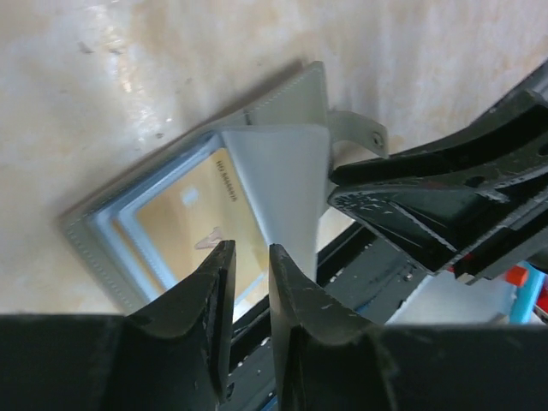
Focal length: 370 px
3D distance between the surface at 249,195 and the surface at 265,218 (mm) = 19
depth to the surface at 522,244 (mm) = 203
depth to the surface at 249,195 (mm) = 199
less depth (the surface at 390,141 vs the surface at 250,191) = surface at 250,191
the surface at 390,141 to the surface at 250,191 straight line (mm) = 155
